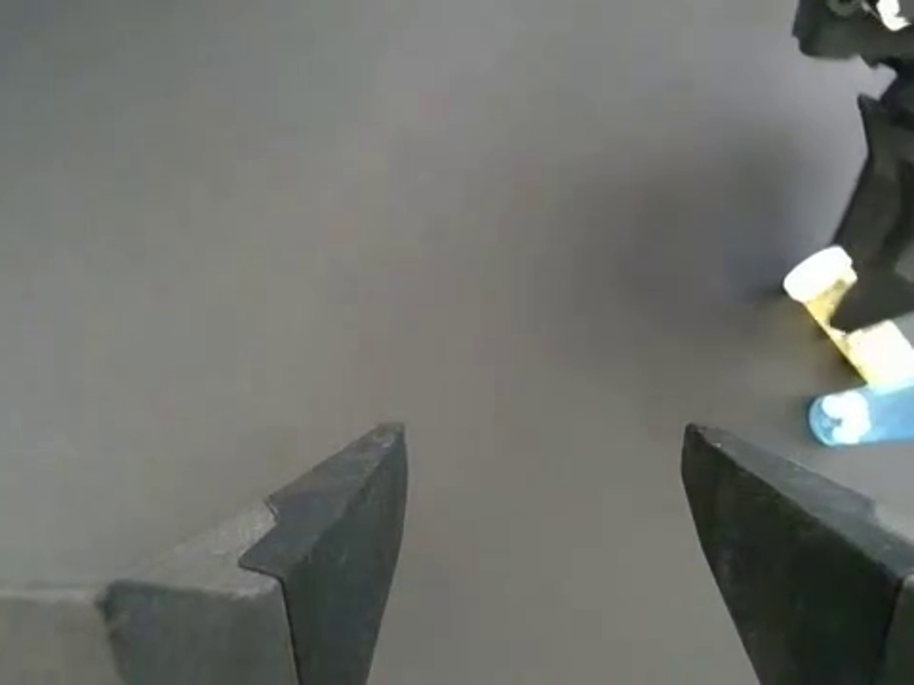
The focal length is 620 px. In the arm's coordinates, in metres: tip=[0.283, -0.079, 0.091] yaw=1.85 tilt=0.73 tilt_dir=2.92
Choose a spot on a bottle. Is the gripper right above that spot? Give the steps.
Bottle: pixel (880, 352)
Spot straight below the gripper: (396, 485)
Gap right in the image ≈ 0.202 m
Gap up in the image ≈ 0.058 m
Image right, in the arm's axes = (cos(yaw), sin(yaw)) = (cos(1.85), sin(1.85)) = (-0.276, 0.961)
Image up, in the arm's axes = (-sin(yaw), cos(yaw)) = (-0.961, -0.276)
Move = gap right × image right + gap up × image up = 0.202 × (-0.276, 0.961) + 0.058 × (-0.961, -0.276) = (-0.111, 0.178) m
New position = tip + move = (0.283, -0.079) + (-0.111, 0.178) = (0.172, 0.099) m
Length of the move = √((-0.111)² + 0.178²) = 0.210 m
Lined up (within 0.02 m)? 0.210 ≥ 0.02, so no
